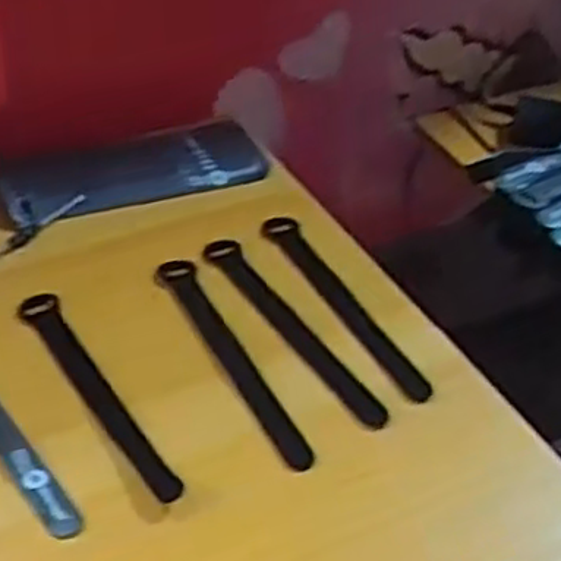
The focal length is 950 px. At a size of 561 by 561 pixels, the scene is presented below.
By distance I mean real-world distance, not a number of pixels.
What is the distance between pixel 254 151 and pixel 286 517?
34.6 cm

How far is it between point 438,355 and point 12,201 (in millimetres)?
329

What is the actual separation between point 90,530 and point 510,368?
102.6 centimetres

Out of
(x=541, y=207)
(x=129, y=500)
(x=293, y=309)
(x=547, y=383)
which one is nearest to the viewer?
(x=129, y=500)

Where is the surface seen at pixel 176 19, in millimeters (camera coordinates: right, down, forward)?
(-80, -199, 758)

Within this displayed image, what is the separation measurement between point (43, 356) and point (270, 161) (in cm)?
26.2

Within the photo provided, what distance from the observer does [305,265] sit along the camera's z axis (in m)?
0.673

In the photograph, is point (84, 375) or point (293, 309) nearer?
point (84, 375)

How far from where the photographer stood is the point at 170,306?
62.9cm

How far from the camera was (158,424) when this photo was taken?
1.806ft

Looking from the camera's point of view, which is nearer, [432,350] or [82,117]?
[432,350]

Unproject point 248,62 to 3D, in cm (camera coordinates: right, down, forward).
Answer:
(-2.6, -17.6, 79.5)

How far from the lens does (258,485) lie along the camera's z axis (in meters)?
0.522

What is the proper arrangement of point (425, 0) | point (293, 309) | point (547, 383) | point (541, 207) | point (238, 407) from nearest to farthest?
point (238, 407) < point (293, 309) < point (541, 207) < point (425, 0) < point (547, 383)

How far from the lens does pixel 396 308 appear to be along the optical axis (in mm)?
636

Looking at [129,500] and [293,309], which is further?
[293,309]

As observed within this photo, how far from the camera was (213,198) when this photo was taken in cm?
71.6

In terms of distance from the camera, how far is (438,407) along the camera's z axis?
1.868 feet

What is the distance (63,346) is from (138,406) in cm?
7.2

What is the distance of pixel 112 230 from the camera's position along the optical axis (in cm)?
68.3

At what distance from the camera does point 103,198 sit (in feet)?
2.331

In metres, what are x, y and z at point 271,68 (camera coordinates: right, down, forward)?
(-0.007, -0.173, 0.805)

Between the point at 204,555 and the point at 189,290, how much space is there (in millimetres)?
209
